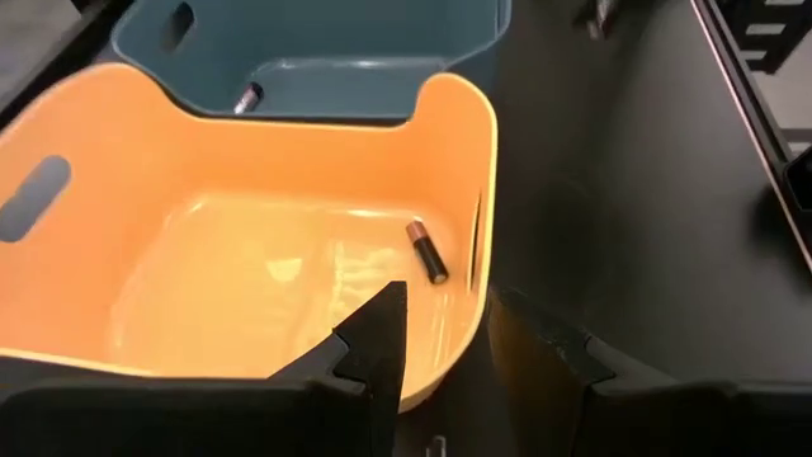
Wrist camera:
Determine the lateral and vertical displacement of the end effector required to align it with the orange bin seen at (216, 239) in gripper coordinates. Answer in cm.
Aligning the claw with the orange bin seen at (216, 239) in the tool frame takes 16.5 centimeters to the left and 6.0 centimeters down.
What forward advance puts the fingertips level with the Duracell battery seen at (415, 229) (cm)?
For the fingertips to be even with the Duracell battery seen at (415, 229), the arm must advance 19.2 centimeters.
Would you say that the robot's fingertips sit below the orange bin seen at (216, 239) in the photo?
Yes.
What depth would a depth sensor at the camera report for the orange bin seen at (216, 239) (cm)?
The orange bin appears at a camera distance of 32.7 centimeters.
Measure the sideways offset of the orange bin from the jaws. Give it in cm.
The left/right displacement of the orange bin relative to the tool tip is 16.5 centimeters to the left.
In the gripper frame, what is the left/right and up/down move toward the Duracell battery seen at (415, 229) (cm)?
The in-plane displacement from the gripper axis to the Duracell battery seen at (415, 229) amounts to 0.7 centimeters to the left and 4.6 centimeters down.
